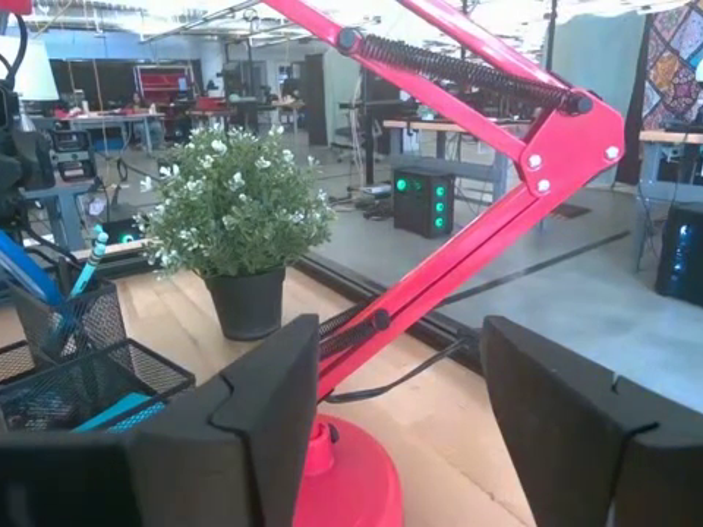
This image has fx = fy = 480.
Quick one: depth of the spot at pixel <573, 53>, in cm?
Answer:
Roughly 290.4 cm.
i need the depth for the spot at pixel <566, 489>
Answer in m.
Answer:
Roughly 0.071 m.
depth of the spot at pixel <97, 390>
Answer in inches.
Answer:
Roughly 16.6 in.
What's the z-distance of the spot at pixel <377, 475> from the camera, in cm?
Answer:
Roughly 29.3 cm.
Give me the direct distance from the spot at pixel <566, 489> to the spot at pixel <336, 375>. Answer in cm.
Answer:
Roughly 20.5 cm.
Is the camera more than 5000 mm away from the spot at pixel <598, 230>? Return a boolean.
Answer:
False
